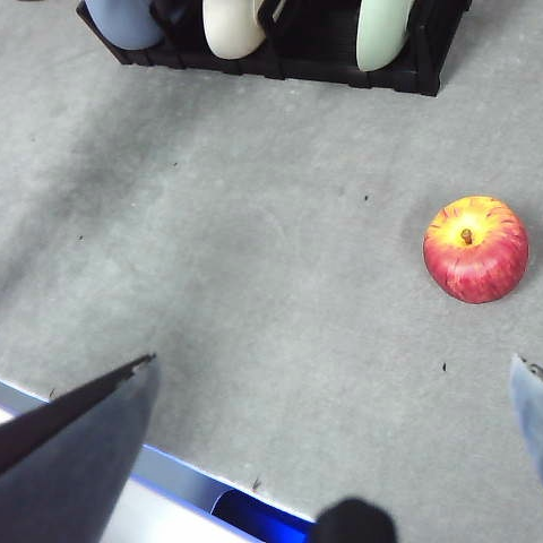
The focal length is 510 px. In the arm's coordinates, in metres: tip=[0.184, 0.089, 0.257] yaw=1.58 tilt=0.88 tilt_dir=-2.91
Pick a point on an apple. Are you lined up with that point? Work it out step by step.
Apple: pixel (475, 249)
Spot straight below the gripper: (439, 471)
Error right in the image ≈ 0.040 m
Error up in the image ≈ 0.129 m
Image right, in the arm's axes = (cos(yaw), sin(yaw)) = (cos(1.58), sin(1.58)) = (-0.009, 1.000)
Image up, in the arm's axes = (-sin(yaw), cos(yaw)) = (-1.000, -0.009)
Move = error right * image right + error up * image up = 0.040 * (-0.009, 1.000) + 0.129 * (-1.000, -0.009) = (-0.129, 0.039) m
Target = tip + move = (0.184, 0.089) + (-0.129, 0.039) = (0.055, 0.128) m
Distance to move = sqrt((-0.129)^2 + 0.039^2) = 0.135 m
Lined up (within 0.02 m)? 0.135 >= 0.02, so no
